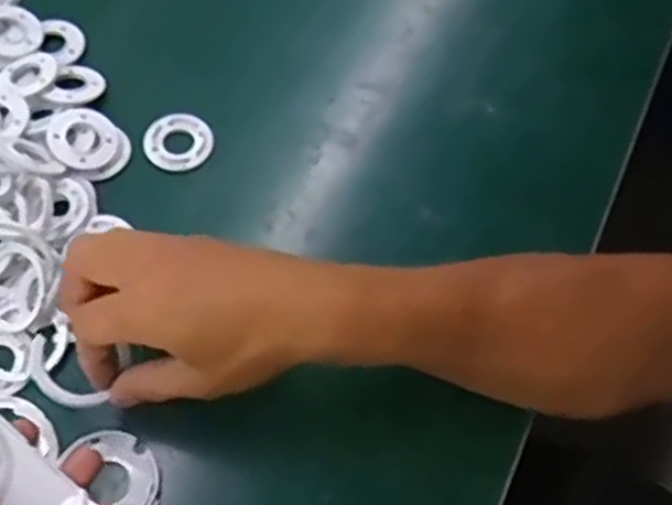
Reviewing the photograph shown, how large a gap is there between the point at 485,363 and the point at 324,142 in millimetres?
201

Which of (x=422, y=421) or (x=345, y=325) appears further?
(x=422, y=421)

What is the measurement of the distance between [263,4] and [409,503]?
0.341 metres

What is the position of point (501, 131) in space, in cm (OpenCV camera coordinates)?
(11.5, -8.4, 55.0)

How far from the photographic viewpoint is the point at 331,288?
35.5 cm

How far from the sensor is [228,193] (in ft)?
1.682

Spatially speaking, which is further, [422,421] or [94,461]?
[422,421]

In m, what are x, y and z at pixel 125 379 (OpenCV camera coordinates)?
(-0.105, 0.063, 0.381)

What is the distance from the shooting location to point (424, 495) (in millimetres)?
414

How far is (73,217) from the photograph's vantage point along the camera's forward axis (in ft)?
1.528

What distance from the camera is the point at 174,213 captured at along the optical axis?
50.5cm

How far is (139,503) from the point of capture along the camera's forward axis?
15.76 inches

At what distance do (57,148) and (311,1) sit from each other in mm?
202

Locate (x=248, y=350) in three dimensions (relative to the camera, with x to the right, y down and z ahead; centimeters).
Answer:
(-3.9, 4.4, 34.6)

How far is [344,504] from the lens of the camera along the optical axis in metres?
0.411

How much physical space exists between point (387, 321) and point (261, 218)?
171 millimetres

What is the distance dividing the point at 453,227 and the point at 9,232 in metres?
0.268

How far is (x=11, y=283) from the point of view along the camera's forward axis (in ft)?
1.467

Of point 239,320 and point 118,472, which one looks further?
point 118,472

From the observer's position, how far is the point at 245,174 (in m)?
0.514

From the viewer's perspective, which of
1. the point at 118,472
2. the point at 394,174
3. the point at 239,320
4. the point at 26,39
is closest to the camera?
the point at 239,320

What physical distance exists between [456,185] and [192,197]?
173 mm

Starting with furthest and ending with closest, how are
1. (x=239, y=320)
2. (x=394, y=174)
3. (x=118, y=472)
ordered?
(x=394, y=174) → (x=118, y=472) → (x=239, y=320)
